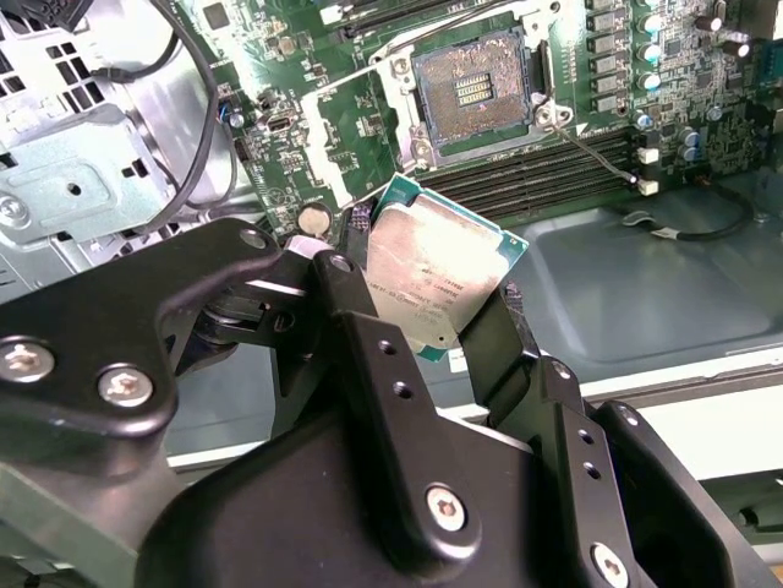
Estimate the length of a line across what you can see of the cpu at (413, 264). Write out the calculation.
Actual size: about 4.2 cm
Opposite edges: (368, 240), (483, 303)
Size in the image = sqrt((483 - 368)^2 + (303 - 240)^2) = 131 px
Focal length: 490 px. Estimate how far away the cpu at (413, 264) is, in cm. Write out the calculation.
Depth = focal length * actual size / size in the image = 490 * 4.2 / 131 = 15.7 cm
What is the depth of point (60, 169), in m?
0.213
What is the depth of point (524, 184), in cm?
29.7
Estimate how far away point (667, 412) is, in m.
0.195
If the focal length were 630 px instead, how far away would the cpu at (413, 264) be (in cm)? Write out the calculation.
Depth = focal length * actual size / size in the image = 630 * 4.2 / 131 = 20.2 cm
